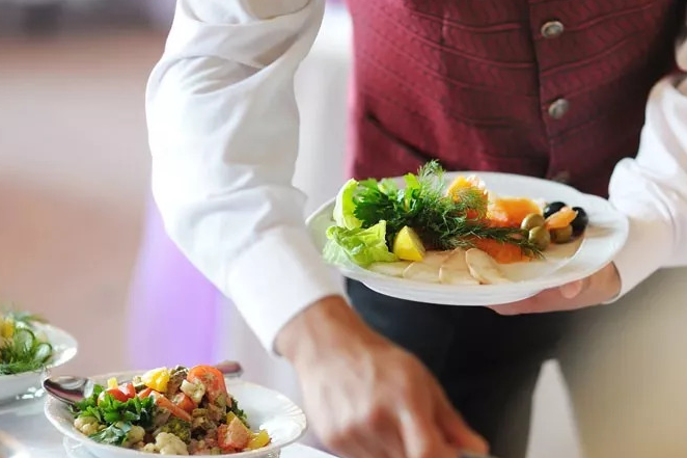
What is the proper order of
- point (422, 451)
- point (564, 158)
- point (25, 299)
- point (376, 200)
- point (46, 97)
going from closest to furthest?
point (422, 451) → point (376, 200) → point (564, 158) → point (25, 299) → point (46, 97)

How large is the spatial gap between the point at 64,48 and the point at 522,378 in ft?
15.6

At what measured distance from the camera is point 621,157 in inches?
61.8

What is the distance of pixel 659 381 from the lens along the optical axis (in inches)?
84.2

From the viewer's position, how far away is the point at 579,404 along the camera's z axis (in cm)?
174

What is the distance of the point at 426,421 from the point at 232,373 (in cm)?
41

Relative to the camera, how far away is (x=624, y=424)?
2.04m

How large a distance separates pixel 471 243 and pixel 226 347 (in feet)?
3.77

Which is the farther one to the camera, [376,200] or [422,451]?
[376,200]

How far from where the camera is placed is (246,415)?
3.88 ft

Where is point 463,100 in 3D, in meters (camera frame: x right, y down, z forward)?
(0.14, -0.15, 1.45)

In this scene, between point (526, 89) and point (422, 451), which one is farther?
point (526, 89)

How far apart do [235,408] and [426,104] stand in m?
0.49

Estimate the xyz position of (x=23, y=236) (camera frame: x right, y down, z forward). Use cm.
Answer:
(-101, 2, 386)

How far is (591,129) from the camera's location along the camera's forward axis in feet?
4.91

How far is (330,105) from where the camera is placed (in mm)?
2180

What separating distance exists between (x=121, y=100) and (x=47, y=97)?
32 centimetres

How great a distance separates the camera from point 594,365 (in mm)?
1750

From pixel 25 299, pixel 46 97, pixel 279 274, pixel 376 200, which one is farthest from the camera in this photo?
pixel 46 97

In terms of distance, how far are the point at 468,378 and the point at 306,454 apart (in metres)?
0.44

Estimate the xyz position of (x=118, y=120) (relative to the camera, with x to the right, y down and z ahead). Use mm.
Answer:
(-929, -446, 5056)

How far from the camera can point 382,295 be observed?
1588 millimetres

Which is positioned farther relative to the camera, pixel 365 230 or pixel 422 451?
pixel 365 230
